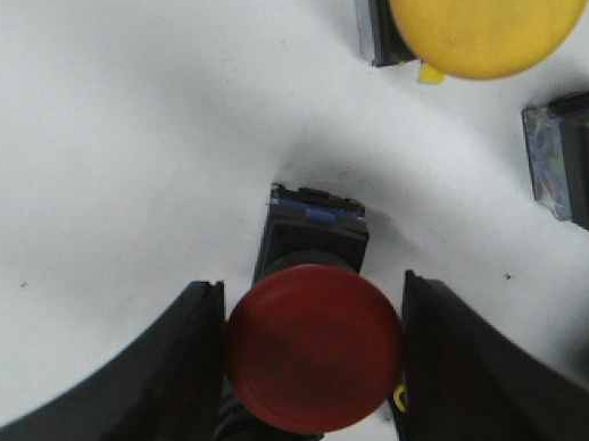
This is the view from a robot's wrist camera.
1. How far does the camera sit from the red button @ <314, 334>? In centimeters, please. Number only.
11.6
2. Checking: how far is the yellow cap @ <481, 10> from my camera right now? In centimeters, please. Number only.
10.3
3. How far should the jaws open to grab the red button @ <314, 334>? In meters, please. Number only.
0.037
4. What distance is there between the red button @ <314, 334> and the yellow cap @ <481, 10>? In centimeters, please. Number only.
7.1
